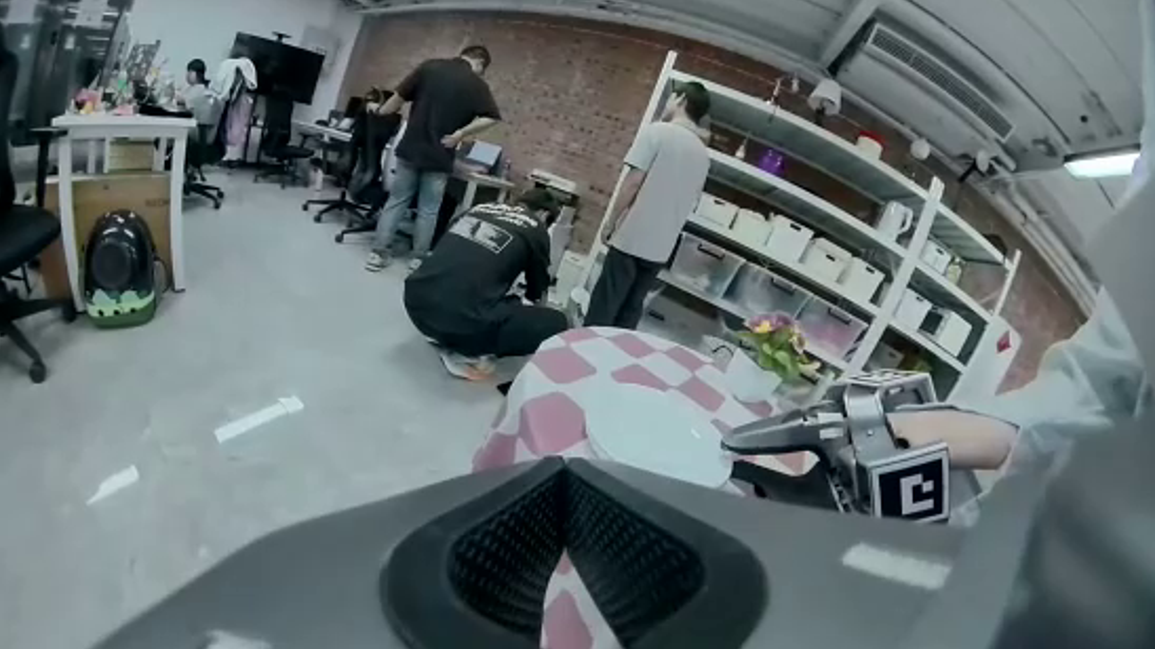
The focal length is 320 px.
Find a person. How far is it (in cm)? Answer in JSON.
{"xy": [473, 283], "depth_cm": 112.8}
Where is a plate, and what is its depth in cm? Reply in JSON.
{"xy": [654, 439], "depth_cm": 29.3}
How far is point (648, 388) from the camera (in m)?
0.379
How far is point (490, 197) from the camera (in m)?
2.860
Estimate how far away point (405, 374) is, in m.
1.181
